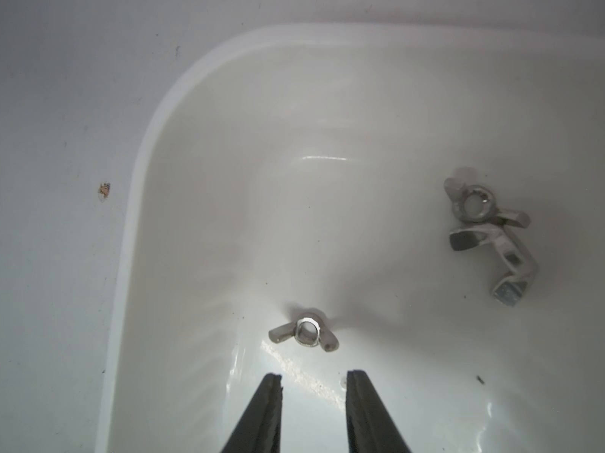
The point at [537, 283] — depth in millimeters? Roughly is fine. Roughly 116 millimetres
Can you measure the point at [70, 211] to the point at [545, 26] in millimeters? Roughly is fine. Roughly 275 millimetres
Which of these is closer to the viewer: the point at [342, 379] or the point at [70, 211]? The point at [342, 379]
